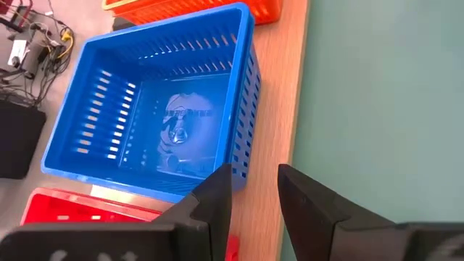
**Question:** Gripper pointing at the blue basket at (155, 122) with under 4 cm of offset from its axis? Write 1 for yes and 0 for no.
**Answer:** 0

**Question:** can u tell if the orange basket at (142, 11) is left or right of gripper
**Answer:** Left

**Question:** What is the depth gap between the gripper fingertips and the orange basket at (142, 11), along the approach direction only?
**Answer:** 15.6 cm

